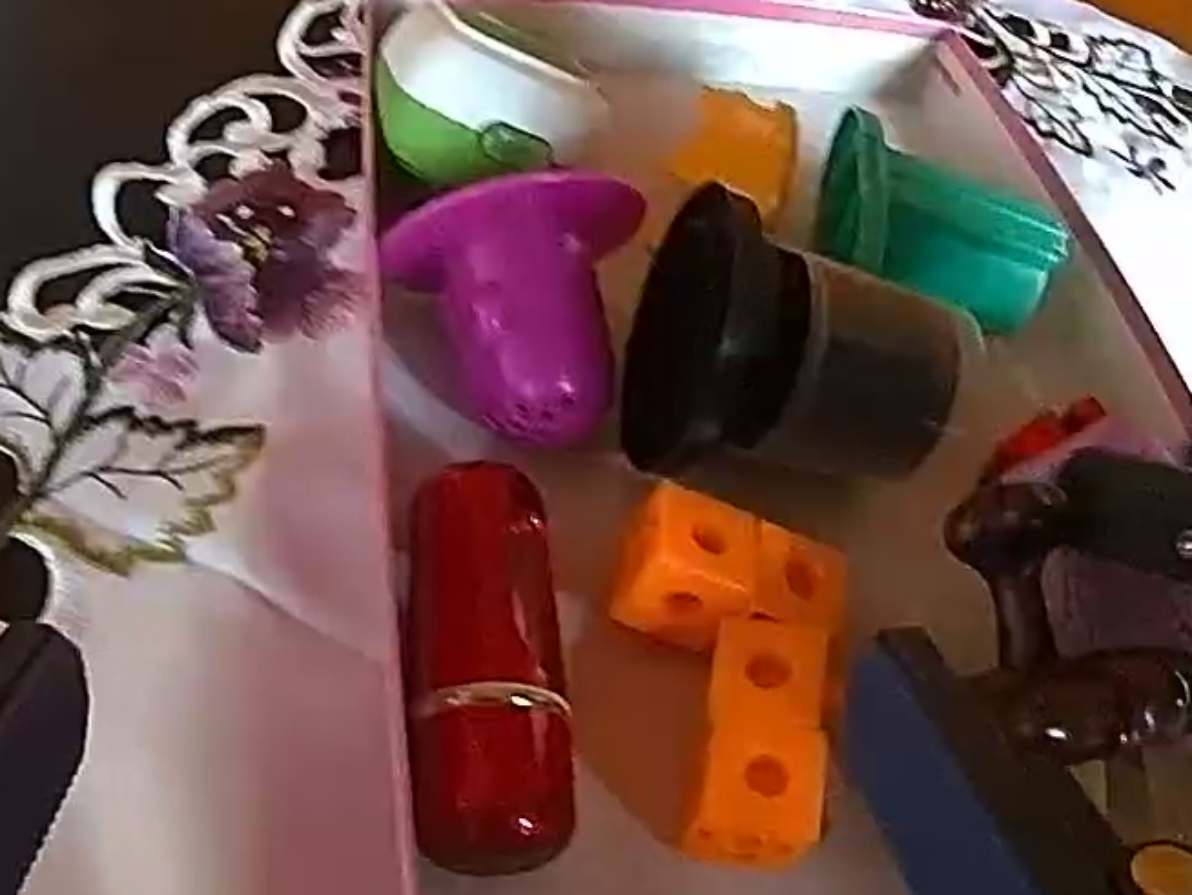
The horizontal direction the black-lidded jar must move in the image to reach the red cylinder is left.
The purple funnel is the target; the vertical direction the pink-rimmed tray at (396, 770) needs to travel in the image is up.
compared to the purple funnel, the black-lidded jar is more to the right in this shot.
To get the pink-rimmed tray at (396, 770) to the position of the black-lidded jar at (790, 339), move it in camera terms 0.069 metres right, 0.061 metres up and 0.047 metres forward.
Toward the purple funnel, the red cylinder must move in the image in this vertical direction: up.
